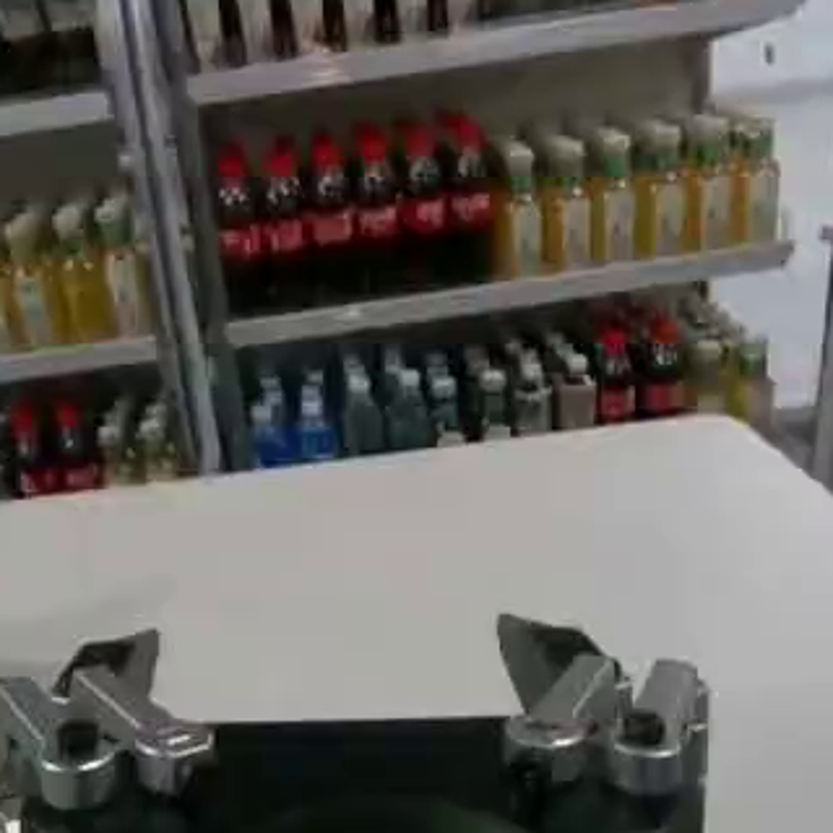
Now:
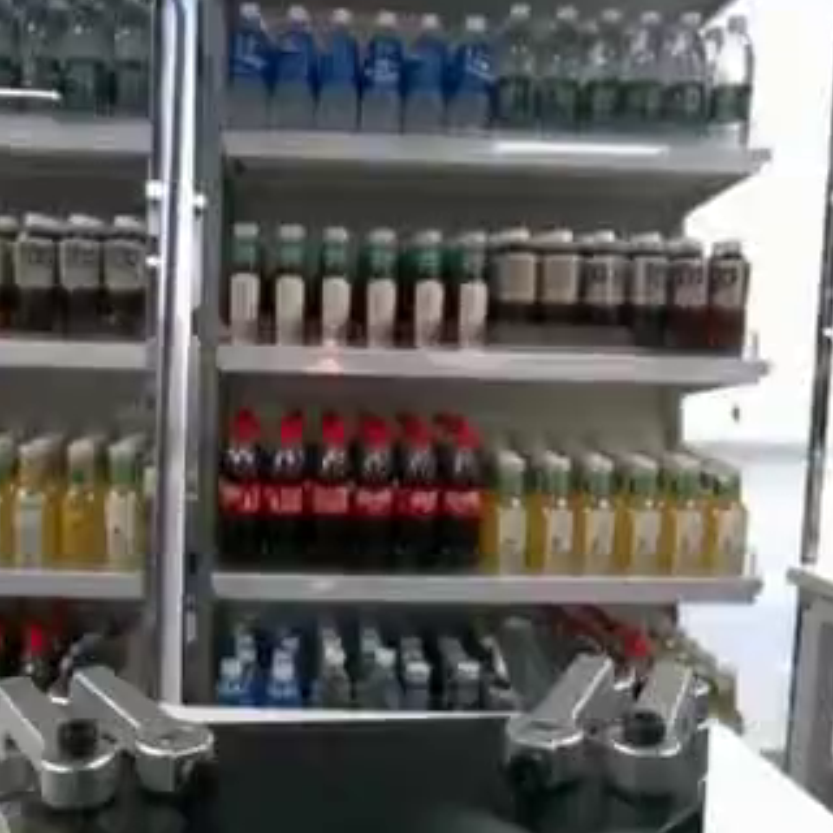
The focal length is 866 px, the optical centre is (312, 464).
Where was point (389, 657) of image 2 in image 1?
[414, 377]
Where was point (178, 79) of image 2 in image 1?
out of view
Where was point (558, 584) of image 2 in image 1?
[579, 278]
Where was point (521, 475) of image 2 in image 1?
[532, 167]
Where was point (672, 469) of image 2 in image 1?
[697, 134]
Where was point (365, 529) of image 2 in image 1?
[373, 253]
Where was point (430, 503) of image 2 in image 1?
[437, 214]
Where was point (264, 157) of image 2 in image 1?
out of view
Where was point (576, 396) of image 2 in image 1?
[587, 66]
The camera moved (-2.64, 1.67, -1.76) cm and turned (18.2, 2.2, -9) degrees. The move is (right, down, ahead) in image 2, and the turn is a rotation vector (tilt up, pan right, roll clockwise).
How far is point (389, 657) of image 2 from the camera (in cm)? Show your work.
In image 1: (414, 377)
Lens distortion: small
Without the rotation = (414, 377) rotated by (-18.2, -2.2, 9) degrees = (373, 669)
Disparity in x = 373 - 389 = -16 px
Pixels from centre = 373 - 312 = 61 px
Depth = (focal length * move right - pixels from centre * move ahead) / disparity = (866 * (-2.64) - 61 * (-1.76)) / (-16) = (-2286.24 - (-107.36)) / (-16) = -2178.88 / (-16) = 136.2 cm
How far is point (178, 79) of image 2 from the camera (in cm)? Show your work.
In image 1: out of view, so can't triangulate
Depth by eye ~ 121.9 cm
